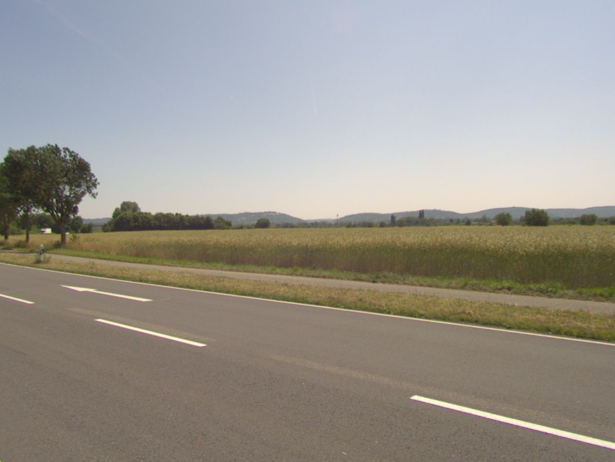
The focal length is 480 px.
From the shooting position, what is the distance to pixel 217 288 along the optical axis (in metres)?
13.0

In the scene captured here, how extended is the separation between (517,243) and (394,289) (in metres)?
4.49

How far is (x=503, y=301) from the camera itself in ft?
37.9

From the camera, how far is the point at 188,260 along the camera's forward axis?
1031 inches

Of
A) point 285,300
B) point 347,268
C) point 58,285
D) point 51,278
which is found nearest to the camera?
point 285,300

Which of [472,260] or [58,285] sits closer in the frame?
[58,285]

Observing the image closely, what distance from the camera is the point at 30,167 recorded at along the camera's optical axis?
38741mm

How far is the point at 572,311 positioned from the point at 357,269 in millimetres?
9403

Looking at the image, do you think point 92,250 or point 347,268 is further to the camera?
point 92,250

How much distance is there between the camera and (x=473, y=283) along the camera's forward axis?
14175mm

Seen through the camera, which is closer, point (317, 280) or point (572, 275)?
point (572, 275)

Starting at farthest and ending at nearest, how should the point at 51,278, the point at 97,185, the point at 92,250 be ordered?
the point at 97,185
the point at 92,250
the point at 51,278

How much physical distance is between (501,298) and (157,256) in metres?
21.5

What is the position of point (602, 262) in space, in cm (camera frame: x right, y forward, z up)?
(795, 1377, -83)

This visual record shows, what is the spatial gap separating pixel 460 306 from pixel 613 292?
4.77 m

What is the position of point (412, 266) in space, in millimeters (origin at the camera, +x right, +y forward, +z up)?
(3650, 17230, -1222)

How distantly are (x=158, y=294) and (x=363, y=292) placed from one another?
17.4ft

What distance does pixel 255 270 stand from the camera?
19.9m

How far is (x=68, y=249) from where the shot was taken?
40988 millimetres

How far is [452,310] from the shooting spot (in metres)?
9.36

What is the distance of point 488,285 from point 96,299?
10536 millimetres

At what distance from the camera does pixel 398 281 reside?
1560 cm

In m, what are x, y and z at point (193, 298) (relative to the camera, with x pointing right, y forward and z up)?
(-2.76, 11.40, -1.59)
